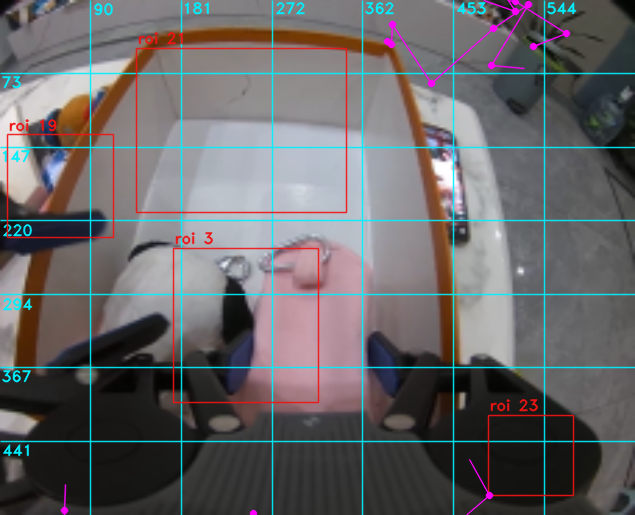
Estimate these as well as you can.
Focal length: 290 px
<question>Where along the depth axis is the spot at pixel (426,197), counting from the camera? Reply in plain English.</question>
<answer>It's roughly 15.4 centimetres from the lens.</answer>
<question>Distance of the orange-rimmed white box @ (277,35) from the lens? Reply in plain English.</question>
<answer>19.0 centimetres from the camera.</answer>
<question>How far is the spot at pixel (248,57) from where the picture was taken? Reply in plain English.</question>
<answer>That's 21.0 centimetres.</answer>
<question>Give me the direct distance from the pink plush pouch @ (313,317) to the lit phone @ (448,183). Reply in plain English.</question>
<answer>Straight line: 23.6 centimetres.</answer>
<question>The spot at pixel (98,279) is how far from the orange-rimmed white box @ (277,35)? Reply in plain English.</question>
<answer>Around 23.7 centimetres, point to point.</answer>
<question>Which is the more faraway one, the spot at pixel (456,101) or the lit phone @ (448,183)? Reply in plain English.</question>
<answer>It would be the spot at pixel (456,101).</answer>
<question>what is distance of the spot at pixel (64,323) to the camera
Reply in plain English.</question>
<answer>It's roughly 13.2 centimetres from the lens.</answer>
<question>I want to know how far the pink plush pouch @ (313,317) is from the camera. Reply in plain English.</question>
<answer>Maybe 13.3 centimetres.</answer>
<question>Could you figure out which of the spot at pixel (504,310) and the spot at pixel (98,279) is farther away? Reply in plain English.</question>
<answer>The spot at pixel (504,310) is farther.</answer>
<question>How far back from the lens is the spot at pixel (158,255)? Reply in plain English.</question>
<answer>Its depth is about 16.5 centimetres.</answer>
